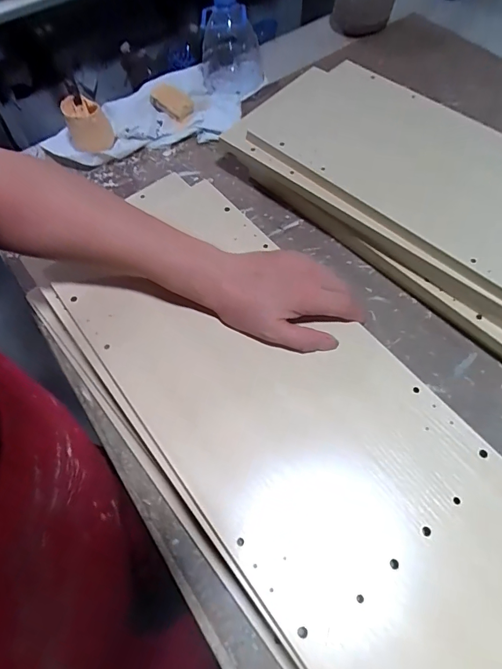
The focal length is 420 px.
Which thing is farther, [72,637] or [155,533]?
[155,533]

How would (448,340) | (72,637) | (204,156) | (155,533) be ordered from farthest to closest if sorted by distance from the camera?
(204,156) → (448,340) → (155,533) → (72,637)

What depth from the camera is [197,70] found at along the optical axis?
727 mm

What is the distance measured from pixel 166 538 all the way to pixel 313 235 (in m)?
0.383

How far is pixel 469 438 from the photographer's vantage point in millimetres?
319

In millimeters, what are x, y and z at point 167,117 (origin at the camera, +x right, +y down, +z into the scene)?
(-134, -347, 664)

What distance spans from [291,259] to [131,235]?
13.4 cm

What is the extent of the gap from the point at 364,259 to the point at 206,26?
48.7 centimetres

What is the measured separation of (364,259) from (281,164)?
0.156 meters

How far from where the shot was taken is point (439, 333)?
1.533 ft

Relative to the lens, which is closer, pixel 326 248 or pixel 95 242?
pixel 95 242

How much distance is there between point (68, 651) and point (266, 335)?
0.768ft

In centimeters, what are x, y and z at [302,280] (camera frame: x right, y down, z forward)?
(4.2, -4.5, 34.6)

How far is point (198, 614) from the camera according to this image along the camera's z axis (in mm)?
353

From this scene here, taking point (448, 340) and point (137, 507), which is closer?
point (137, 507)

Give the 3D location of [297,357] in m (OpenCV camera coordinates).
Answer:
(0.039, 0.019, 0.355)

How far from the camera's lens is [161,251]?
0.340 meters

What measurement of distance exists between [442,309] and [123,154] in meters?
0.508

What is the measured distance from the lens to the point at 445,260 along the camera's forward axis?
426mm

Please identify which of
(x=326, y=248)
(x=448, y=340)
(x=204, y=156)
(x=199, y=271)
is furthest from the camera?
(x=204, y=156)

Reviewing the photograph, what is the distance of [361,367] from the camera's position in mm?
349

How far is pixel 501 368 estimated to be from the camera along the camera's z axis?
0.440 m

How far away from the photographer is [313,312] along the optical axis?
0.351 metres
